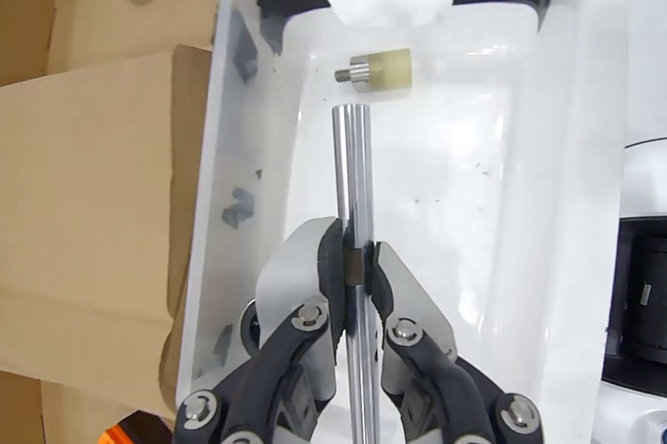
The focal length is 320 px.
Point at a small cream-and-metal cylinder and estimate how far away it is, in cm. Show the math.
Location: (380, 70)
Opposite edges: (334, 78), (411, 68)
Span in pixels = sqrt((411 - 334)**2 + (78 - 68)**2) = 78 px
True span ~ 6.0 cm
Depth = focal length * true span / span in pixels = 320 * 6.0 / 78 = 24.6 cm
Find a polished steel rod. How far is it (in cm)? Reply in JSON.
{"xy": [353, 172], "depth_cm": 12.5}
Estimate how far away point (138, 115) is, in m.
0.244
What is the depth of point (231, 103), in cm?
20.0
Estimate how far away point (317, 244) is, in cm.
11.7
